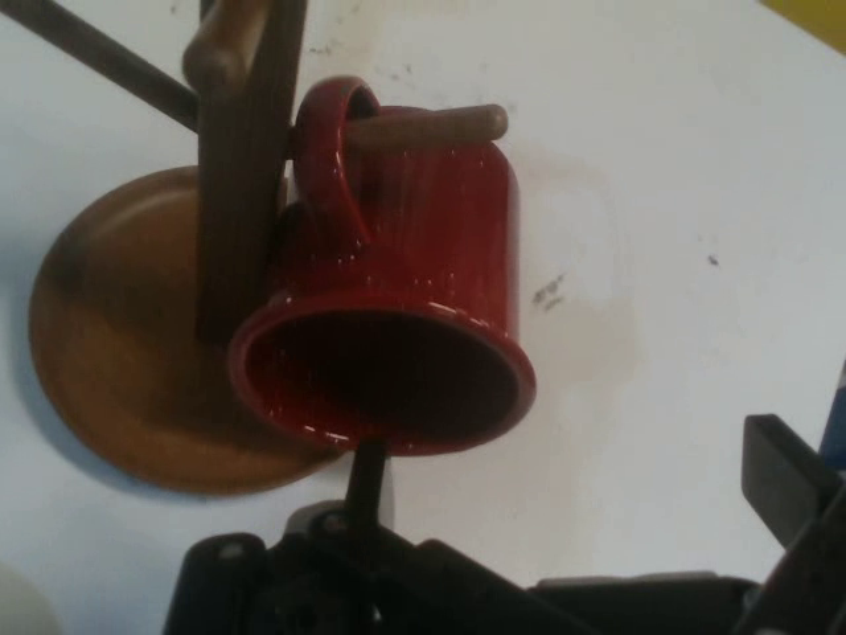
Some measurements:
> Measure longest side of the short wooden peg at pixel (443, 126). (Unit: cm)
4.5 cm
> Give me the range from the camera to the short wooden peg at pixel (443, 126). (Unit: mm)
214 mm
